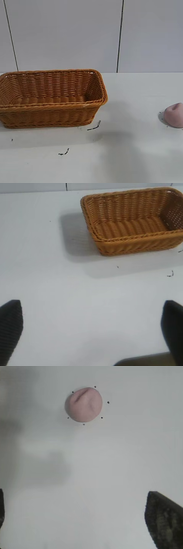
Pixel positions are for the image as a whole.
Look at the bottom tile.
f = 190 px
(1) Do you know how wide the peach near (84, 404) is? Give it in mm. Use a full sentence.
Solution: From the image, the width of the peach near (84, 404) is estimated at 76 mm.
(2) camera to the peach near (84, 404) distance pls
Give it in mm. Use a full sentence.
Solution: The estimated depth of the peach near (84, 404) from the camera is 362 mm.
